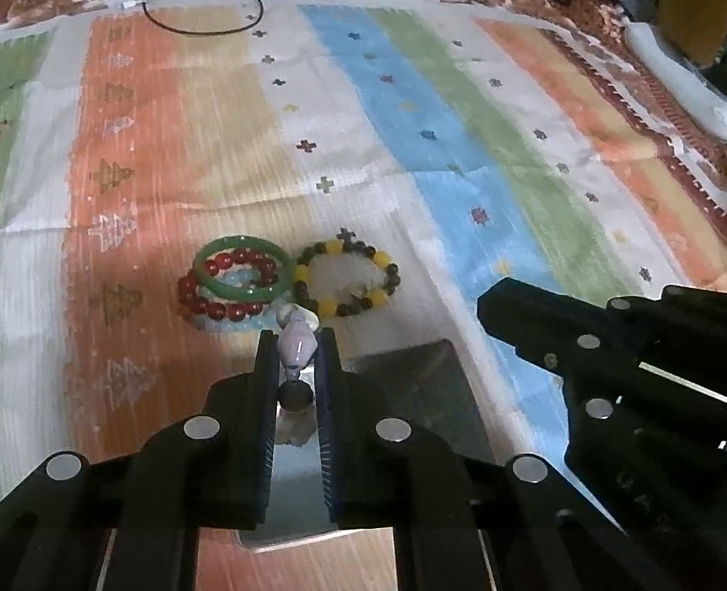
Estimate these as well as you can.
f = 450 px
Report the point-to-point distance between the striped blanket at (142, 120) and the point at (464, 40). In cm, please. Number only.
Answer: 53.4
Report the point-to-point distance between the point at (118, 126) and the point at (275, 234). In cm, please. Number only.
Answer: 20.9
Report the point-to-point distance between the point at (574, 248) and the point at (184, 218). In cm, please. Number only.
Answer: 38.3
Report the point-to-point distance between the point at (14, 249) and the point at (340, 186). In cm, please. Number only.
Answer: 29.3
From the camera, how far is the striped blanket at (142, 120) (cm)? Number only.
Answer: 38.4
